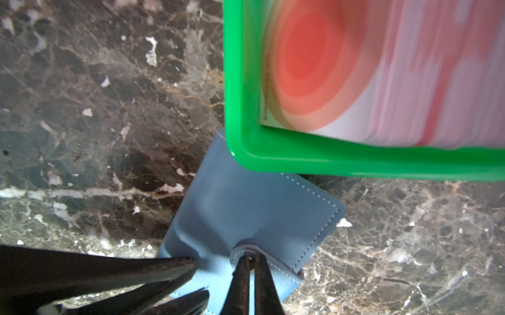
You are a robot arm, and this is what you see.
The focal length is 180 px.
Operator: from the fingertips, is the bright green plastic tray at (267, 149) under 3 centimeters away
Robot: No
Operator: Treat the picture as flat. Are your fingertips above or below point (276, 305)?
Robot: Above
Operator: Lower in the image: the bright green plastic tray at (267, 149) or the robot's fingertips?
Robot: The robot's fingertips
